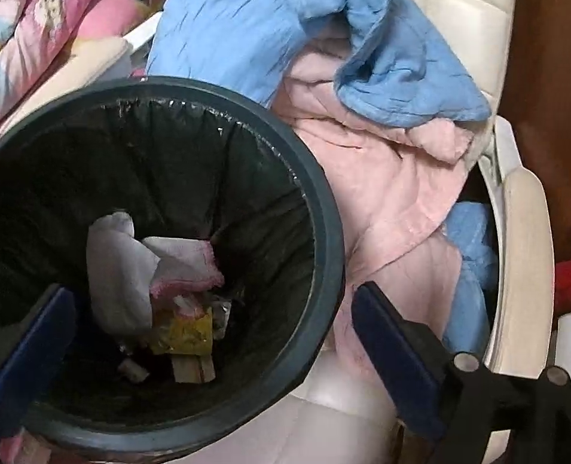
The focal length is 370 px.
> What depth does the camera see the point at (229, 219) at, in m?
About 0.368 m
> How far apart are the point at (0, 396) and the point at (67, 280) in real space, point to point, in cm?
About 31.5 cm
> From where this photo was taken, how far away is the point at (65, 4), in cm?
About 57.0 cm
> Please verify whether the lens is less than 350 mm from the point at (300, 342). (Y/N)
Y
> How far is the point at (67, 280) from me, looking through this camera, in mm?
About 334 mm
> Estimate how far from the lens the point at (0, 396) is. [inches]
About 2.4 in
